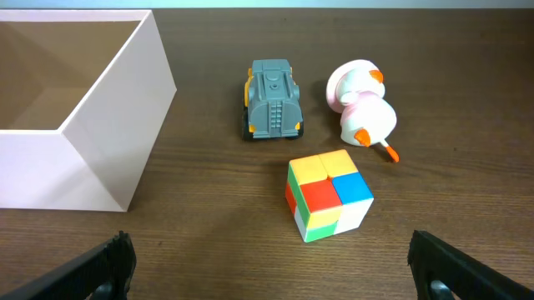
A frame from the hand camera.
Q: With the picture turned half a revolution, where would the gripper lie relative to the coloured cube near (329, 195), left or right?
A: right
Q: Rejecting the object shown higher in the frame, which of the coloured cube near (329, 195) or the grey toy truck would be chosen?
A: the coloured cube
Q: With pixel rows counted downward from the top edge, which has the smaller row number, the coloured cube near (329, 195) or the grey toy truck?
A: the grey toy truck
